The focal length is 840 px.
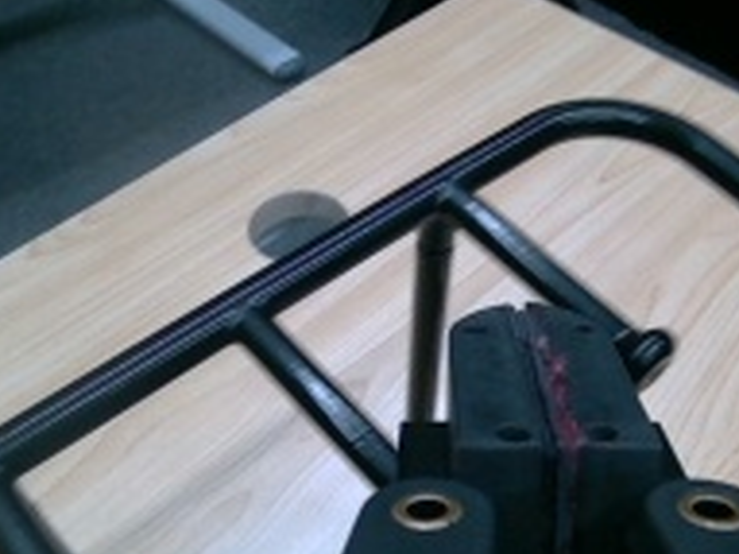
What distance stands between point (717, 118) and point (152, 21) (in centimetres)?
143.8

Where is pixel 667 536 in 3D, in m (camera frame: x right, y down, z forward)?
(0.025, 0.021, 0.066)

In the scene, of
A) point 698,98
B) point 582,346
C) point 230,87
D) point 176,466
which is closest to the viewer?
point 582,346

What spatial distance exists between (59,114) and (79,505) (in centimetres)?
131.3

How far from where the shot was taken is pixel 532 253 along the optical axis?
5.31 inches

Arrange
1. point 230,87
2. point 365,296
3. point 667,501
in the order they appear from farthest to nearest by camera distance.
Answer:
point 230,87 → point 365,296 → point 667,501

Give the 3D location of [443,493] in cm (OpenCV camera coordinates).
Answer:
(0.7, 1.9, 7.2)

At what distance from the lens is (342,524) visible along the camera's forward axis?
1.022ft

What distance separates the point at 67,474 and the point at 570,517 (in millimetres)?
290

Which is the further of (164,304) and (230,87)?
(230,87)

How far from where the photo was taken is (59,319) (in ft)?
1.25

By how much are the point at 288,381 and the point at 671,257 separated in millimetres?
311

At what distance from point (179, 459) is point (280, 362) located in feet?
0.72

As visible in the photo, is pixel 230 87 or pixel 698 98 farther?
pixel 230 87

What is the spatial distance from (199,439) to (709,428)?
20.7 centimetres

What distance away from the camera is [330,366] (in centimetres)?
36.0

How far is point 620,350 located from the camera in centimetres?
11.1

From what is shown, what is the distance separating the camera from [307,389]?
0.413ft

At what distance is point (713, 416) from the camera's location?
0.34 m

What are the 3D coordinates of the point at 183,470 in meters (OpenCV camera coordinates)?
(-0.072, 0.076, 0.330)

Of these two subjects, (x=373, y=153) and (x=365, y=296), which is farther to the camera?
(x=373, y=153)

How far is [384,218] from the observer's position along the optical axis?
0.15 metres

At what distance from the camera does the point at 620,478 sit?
7.8cm
